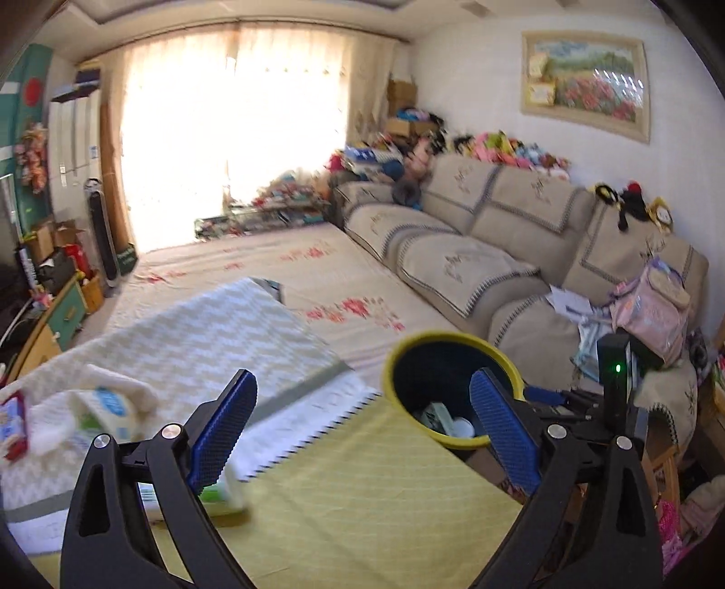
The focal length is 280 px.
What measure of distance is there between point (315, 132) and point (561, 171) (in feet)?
7.19

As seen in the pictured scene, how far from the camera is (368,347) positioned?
1.13m

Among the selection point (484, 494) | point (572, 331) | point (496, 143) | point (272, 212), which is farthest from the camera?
point (272, 212)

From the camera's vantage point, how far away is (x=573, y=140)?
1144mm

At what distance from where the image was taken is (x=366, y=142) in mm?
2596

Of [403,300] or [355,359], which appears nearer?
[355,359]

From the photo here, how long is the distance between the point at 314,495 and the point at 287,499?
2.5 cm

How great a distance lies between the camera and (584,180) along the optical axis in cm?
116.6

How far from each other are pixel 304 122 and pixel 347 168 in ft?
2.26

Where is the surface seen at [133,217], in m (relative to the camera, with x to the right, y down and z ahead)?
(-2.152, -0.775, 1.924)

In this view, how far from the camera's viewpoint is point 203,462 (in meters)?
0.06

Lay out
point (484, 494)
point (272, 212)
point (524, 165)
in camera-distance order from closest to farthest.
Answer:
point (484, 494), point (524, 165), point (272, 212)

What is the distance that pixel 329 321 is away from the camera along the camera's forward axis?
4.169 feet

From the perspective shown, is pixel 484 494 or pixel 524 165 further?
pixel 524 165

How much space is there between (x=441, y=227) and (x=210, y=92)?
2.32 m

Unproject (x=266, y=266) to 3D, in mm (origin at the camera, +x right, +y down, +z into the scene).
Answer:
(-599, -210, 1710)

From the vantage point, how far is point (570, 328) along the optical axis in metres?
0.80

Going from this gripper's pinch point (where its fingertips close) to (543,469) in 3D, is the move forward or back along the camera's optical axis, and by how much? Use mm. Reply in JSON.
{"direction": "back", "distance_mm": 77}

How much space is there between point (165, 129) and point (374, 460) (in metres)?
2.83

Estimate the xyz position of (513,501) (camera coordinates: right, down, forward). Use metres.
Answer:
(0.152, 0.201, 0.190)

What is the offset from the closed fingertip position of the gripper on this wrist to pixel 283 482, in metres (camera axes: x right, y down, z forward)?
(-0.069, 0.132, 0.077)

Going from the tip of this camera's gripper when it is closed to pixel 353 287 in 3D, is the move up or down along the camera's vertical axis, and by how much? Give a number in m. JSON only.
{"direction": "up", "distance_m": 0.099}

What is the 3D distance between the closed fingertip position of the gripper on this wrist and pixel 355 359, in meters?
0.96

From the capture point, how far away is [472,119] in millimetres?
1834

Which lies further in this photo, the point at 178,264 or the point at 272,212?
the point at 272,212

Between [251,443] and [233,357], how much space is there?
13.1 cm

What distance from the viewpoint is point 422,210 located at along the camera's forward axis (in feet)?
7.05
